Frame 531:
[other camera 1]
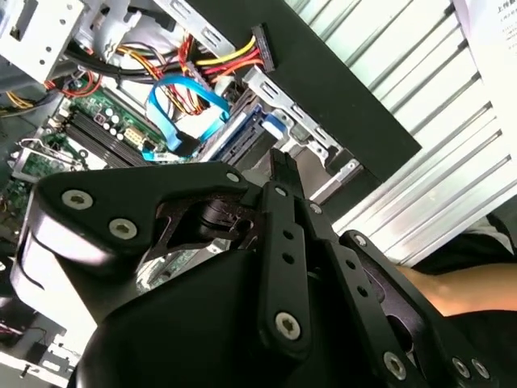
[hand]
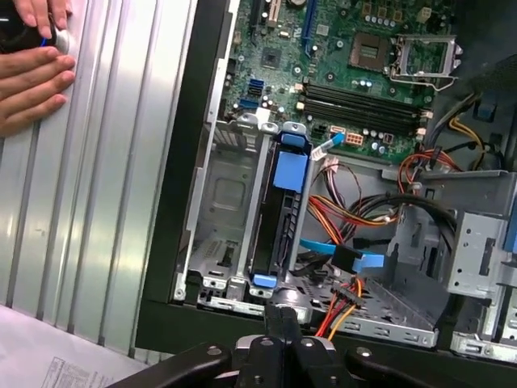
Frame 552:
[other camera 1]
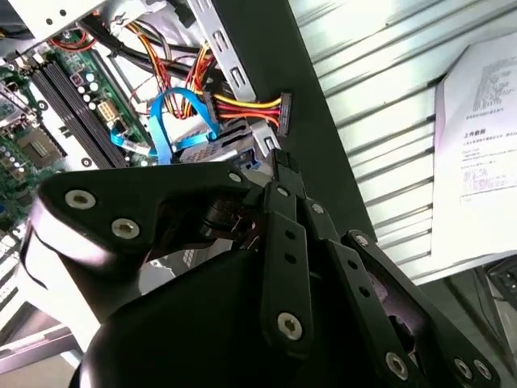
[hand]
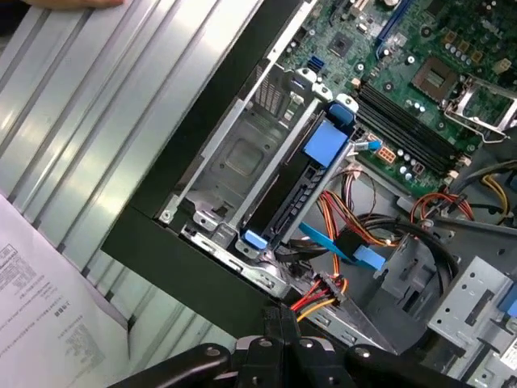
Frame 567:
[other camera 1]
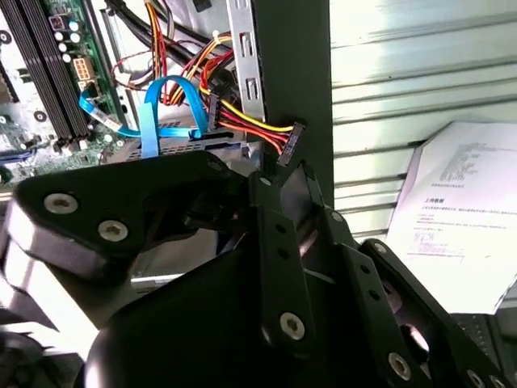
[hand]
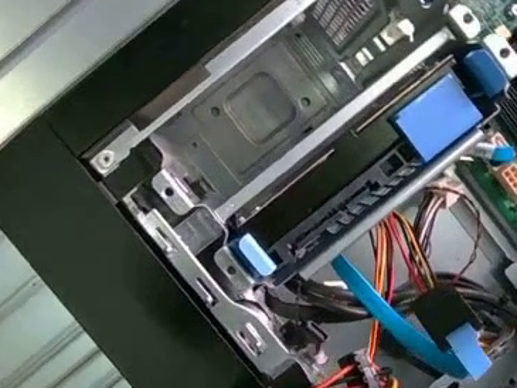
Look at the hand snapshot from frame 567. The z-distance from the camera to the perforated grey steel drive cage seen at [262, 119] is 35.2 cm.
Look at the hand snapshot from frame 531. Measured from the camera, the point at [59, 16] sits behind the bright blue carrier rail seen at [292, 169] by 12.7 cm.
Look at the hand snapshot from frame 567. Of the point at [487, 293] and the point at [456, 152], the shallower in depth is the point at [456, 152].
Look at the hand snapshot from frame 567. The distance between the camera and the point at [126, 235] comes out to 18.4 cm.
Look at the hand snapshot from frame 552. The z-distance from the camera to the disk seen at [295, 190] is 22.4 cm.
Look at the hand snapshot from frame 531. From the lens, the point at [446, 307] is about 25.3 cm away.
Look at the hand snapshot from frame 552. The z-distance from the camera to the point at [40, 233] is 37.5 cm.
